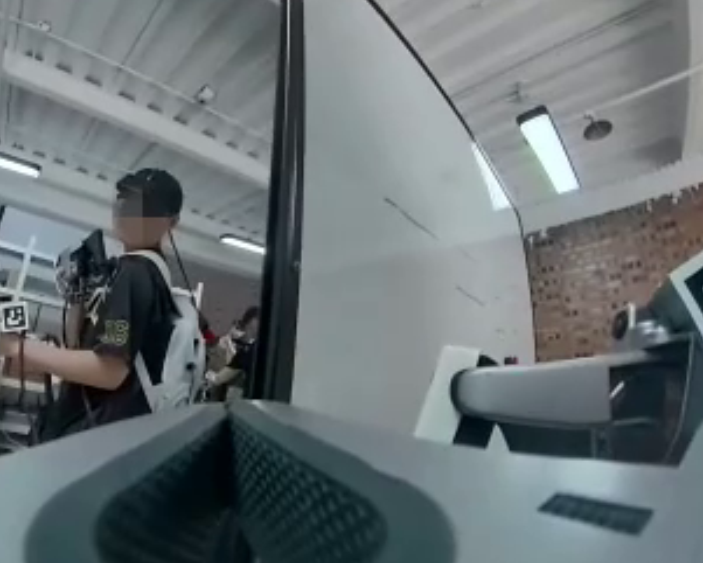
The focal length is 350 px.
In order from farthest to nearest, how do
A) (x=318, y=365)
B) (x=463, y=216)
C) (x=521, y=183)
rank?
(x=521, y=183), (x=463, y=216), (x=318, y=365)

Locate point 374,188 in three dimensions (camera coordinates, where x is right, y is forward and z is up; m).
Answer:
(0.025, 0.338, 0.088)

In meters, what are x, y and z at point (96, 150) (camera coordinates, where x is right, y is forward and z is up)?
(-2.558, 2.797, 1.328)

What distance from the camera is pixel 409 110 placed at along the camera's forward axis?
484mm

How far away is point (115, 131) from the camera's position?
2551 millimetres

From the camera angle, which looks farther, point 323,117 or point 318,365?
point 323,117

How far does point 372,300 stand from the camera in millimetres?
302

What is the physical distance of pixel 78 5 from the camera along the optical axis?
127.1 centimetres

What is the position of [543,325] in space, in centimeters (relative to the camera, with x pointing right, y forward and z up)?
(198.6, 374.0, -48.2)

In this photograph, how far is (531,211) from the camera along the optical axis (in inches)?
158.26

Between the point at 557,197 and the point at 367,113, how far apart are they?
428.5 cm

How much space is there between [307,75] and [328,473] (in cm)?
29.4

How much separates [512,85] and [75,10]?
3.08m

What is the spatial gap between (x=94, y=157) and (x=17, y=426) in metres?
2.98

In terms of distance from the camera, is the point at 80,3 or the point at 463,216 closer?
the point at 463,216

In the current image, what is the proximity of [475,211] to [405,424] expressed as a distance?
498 millimetres

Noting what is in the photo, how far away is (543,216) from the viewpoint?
3.94 metres

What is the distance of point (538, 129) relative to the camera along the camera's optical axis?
220.5 centimetres

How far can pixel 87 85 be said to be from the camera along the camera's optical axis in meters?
1.86

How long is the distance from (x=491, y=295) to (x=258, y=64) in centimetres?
217.9

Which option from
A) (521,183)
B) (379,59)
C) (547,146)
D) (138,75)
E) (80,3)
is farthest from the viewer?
(521,183)

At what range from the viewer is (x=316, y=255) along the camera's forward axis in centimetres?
24.4

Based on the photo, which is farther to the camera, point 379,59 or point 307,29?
point 379,59
